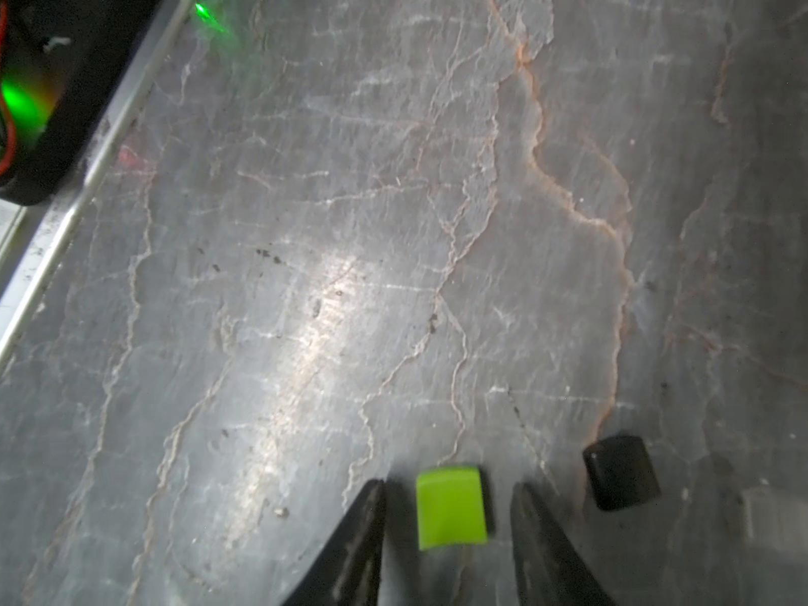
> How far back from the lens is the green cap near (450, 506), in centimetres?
approximately 9.1cm
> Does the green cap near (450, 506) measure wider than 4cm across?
no
